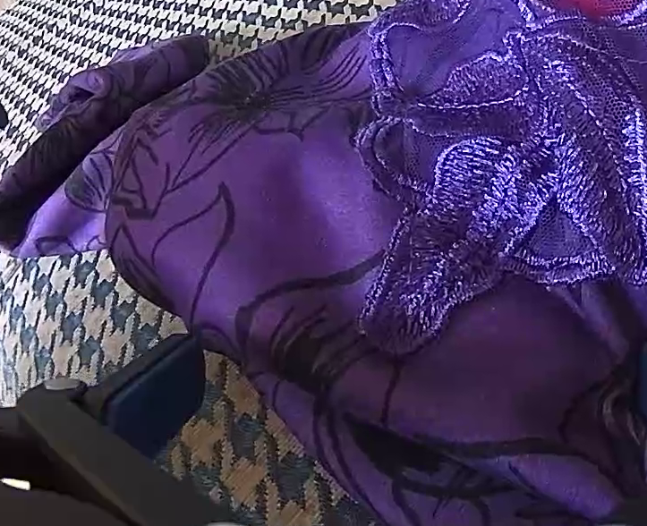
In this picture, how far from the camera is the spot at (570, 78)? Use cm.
In camera coordinates, the spot at (570, 78) has a depth of 14.3 centimeters.

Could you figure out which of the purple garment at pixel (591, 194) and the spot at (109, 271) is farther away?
Of the purple garment at pixel (591, 194) and the spot at (109, 271), the one with the larger depth is the spot at (109, 271).

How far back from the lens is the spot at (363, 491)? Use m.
Along the camera's viewing axis, the spot at (363, 491) is 0.156 meters out.

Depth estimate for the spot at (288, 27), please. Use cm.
Along the camera's viewing axis, the spot at (288, 27) is 41.3 centimeters out.

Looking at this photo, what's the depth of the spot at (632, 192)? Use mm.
Seen from the camera, the spot at (632, 192) lies at a depth of 127 millimeters.

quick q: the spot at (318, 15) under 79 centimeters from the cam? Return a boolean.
True

